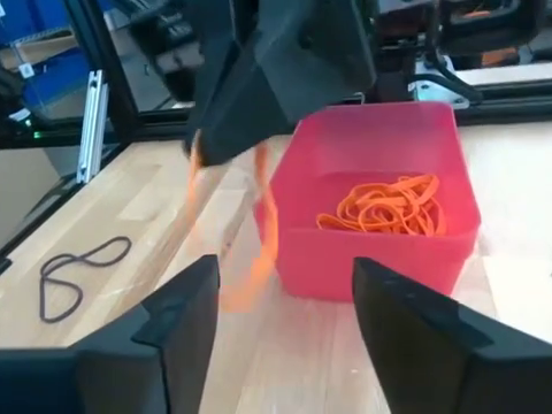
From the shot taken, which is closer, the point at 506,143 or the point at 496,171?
the point at 496,171

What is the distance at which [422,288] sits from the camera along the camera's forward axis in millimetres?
87

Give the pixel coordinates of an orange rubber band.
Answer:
[257,236]

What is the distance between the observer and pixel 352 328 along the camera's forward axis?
0.235m

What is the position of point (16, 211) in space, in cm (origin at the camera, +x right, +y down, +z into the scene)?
(-140.6, 2.2, 192.3)

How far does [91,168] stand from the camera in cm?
46.3

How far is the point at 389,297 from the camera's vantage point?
84mm

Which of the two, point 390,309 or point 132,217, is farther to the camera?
point 132,217

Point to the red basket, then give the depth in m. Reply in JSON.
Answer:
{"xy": [376, 247], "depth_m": 0.209}

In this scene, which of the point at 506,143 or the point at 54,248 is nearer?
the point at 54,248

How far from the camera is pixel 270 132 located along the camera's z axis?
0.459ft

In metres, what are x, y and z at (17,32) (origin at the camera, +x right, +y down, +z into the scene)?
(-1.807, -1.219, 2.484)

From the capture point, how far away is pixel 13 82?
55.9 centimetres

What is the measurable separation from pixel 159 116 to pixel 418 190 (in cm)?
39.0

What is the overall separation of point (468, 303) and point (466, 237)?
0.232ft

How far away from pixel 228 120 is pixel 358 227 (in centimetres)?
18.1

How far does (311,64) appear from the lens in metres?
0.146

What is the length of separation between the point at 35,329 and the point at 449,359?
0.991 ft

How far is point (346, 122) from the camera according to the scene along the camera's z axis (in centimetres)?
35.5
